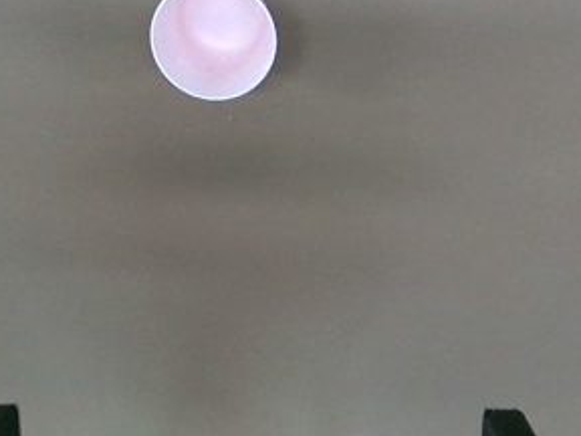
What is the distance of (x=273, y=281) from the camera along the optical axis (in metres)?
0.640

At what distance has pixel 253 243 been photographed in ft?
2.049

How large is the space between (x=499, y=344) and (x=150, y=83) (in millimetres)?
359

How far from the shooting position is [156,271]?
636 mm

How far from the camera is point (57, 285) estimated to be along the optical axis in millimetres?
642

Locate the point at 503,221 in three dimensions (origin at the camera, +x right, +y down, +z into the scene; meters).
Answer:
(0.167, 0.002, 0.615)

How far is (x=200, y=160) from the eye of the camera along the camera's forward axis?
59.3 centimetres

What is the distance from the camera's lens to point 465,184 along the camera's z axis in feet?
1.971

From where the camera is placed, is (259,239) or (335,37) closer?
(335,37)

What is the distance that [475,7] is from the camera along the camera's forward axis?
538 millimetres

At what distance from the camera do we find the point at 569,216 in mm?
613

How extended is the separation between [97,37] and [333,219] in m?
0.224

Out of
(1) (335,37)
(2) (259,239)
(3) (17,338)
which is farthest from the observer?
(3) (17,338)

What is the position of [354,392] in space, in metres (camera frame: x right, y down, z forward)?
(0.055, 0.148, 0.691)

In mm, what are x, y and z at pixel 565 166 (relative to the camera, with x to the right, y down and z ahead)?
(211, -40, 593)

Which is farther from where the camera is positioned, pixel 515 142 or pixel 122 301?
pixel 122 301

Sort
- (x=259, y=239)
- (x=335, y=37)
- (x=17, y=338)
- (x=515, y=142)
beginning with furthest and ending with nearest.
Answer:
1. (x=17, y=338)
2. (x=259, y=239)
3. (x=515, y=142)
4. (x=335, y=37)

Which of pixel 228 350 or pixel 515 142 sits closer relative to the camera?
pixel 515 142

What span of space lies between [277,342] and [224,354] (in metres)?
0.046

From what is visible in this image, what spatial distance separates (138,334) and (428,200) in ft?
0.863

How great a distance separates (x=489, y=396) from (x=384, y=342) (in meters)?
0.110

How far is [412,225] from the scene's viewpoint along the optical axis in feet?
2.023
